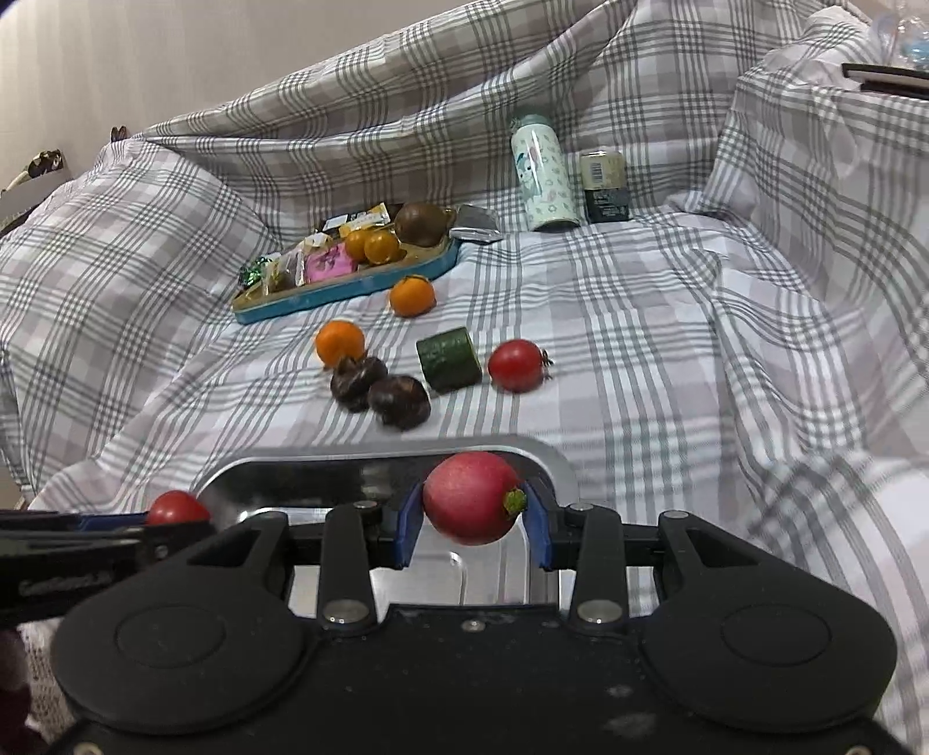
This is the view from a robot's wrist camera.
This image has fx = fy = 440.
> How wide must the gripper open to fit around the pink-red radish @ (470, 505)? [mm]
Approximately 27mm.
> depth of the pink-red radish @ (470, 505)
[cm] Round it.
13cm, roughly.
